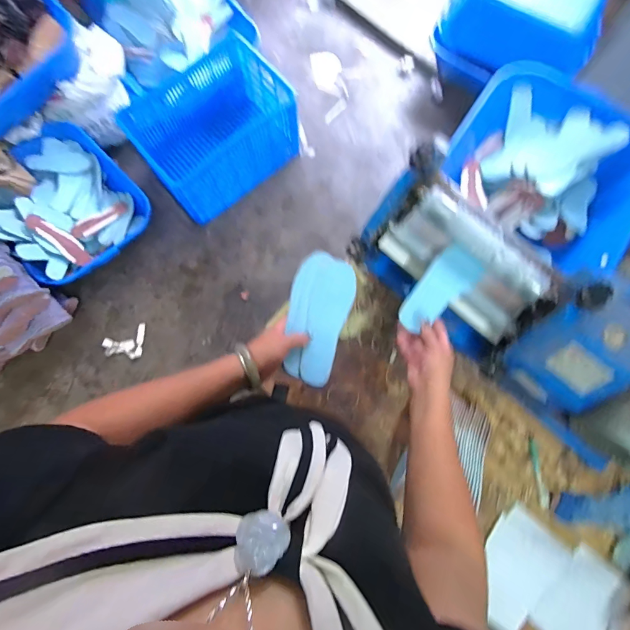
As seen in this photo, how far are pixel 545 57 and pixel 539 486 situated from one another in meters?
1.493

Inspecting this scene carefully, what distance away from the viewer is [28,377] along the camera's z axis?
1.441 m

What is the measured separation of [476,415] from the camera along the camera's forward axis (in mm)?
718

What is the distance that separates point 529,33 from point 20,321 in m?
2.137

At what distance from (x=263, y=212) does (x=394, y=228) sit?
0.981 meters

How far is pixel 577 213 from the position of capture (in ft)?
3.707

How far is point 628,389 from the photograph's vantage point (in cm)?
62.5

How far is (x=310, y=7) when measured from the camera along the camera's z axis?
183.7 centimetres

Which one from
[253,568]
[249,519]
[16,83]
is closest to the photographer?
[253,568]

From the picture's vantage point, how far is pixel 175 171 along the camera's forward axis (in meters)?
1.537

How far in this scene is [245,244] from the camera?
1.564m

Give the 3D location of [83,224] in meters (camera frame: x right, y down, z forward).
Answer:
(-0.906, -0.352, 1.453)

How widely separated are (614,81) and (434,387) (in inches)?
49.65

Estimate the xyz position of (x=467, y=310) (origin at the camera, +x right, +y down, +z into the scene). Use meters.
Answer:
(0.313, -0.008, 0.759)

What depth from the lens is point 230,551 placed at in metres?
0.217

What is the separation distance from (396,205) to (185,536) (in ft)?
2.036

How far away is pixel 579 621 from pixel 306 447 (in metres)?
0.782

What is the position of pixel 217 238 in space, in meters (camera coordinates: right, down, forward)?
(-0.410, -0.318, 1.556)

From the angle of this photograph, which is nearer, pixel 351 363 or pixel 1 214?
pixel 351 363

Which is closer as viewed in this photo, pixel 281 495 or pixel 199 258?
pixel 281 495

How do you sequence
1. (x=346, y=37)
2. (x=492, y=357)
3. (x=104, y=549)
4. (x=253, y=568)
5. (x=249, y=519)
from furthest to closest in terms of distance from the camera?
(x=346, y=37), (x=492, y=357), (x=249, y=519), (x=253, y=568), (x=104, y=549)

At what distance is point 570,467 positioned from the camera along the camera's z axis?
73.9 cm
